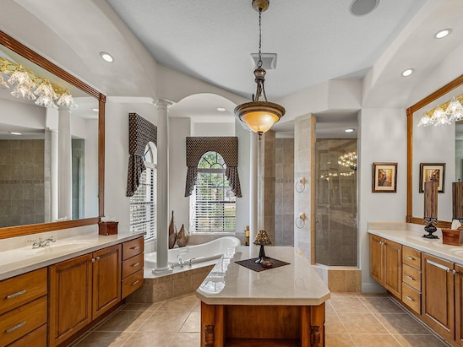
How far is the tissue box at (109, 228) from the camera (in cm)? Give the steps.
Edges: (98, 228), (117, 228)
True size: about 22.9 cm
Size in pixels = 117 - 98 = 19 px
Focal length: about 240 px
Distance = focal length * true size / size in pixels = 240 * 22.9 / 19 = 289.3 cm
